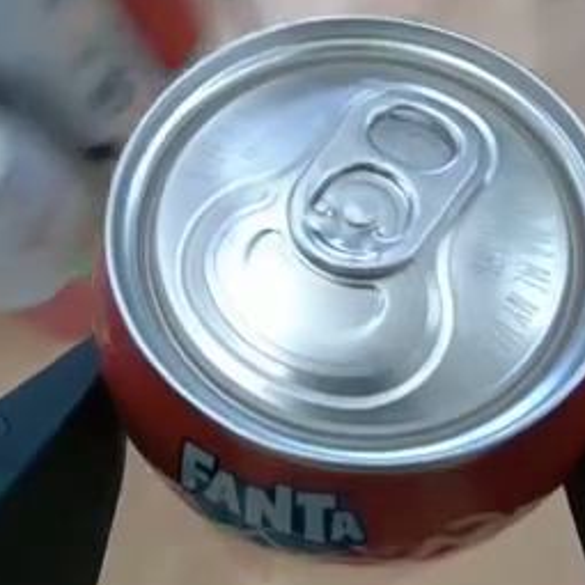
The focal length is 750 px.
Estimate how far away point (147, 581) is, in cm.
44.5
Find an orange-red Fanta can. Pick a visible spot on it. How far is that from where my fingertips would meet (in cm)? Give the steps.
Where the fingertips would meet: at (313, 362), depth ≈ 11.0 cm
Orange-red Fanta can: at (365, 281), depth ≈ 7.5 cm
Forward = object depth - fingertip depth = 7.5 - 11.0 = -3.5 cm
Right of the fingertips ≈ 0.2 cm
Down from the fingertips ≈ -1.4 cm
Total distance = sqrt(forward^2 + right^2 + down^2) = sqrt((-3.5)^2 + 0.2^2 + (-1.4)^2) = 3.8 cm
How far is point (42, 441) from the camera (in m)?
0.07
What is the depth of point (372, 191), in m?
0.08
